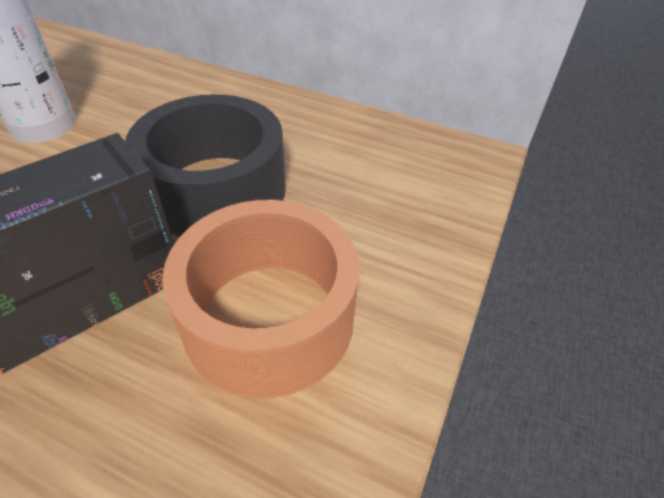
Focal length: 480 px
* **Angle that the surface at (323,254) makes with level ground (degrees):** 90°
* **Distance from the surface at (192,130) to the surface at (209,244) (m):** 0.130 metres
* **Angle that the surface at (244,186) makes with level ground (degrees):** 90°
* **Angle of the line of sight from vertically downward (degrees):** 42°
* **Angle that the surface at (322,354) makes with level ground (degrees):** 90°
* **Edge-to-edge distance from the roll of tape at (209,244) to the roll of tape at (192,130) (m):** 0.022 metres
